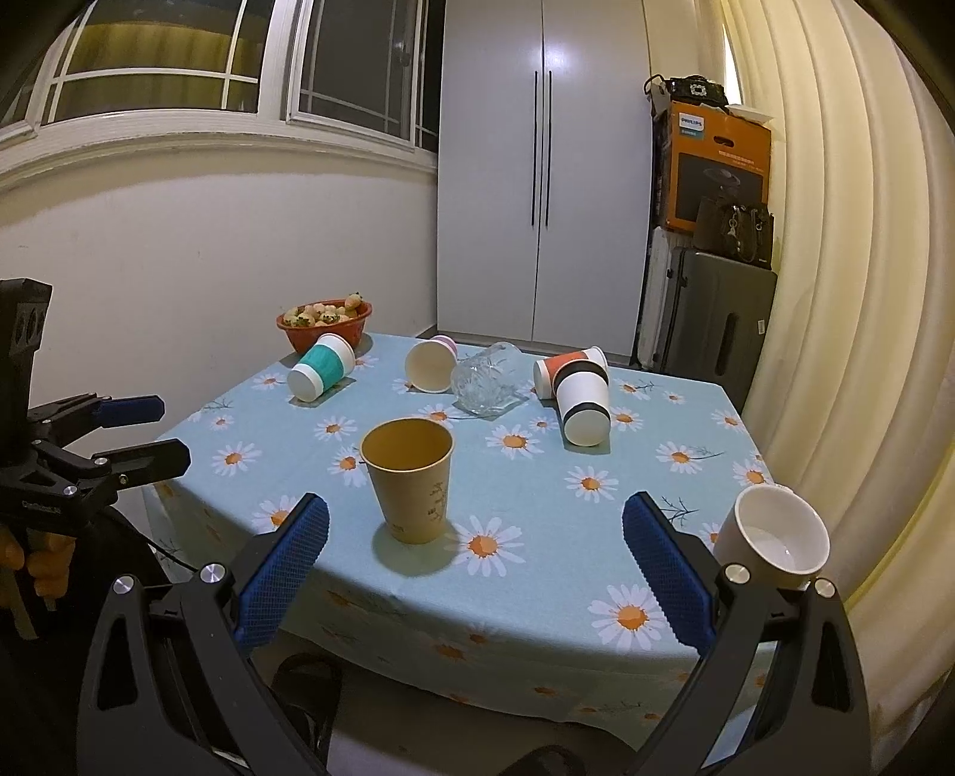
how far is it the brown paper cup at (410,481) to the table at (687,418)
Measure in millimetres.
roughly 417 millimeters
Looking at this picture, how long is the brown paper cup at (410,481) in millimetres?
roughly 102 millimeters
